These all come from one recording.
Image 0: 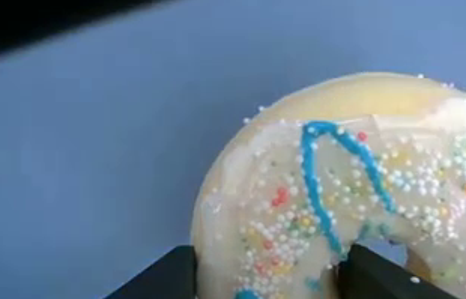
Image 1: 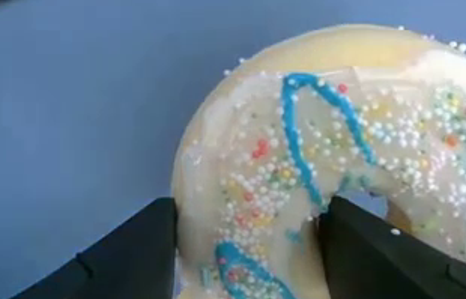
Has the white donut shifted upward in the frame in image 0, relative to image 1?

No

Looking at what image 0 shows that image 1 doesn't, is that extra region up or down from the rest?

Up

